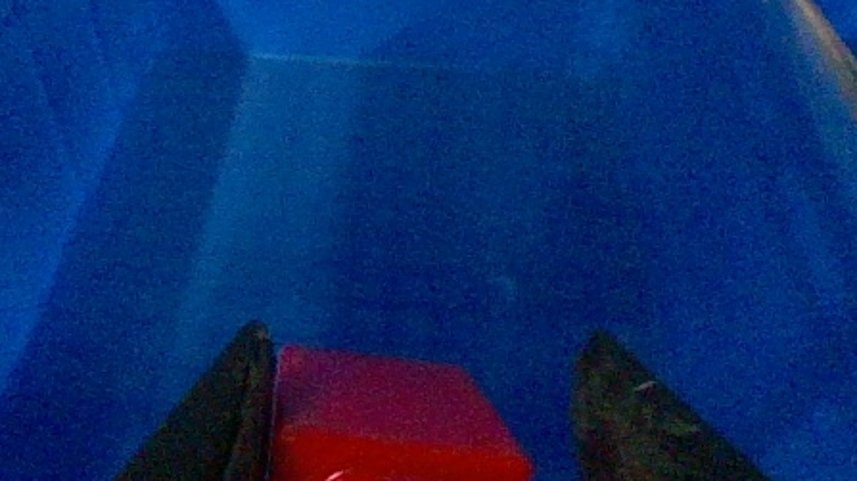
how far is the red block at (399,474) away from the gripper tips 0.9 inches, roughly.
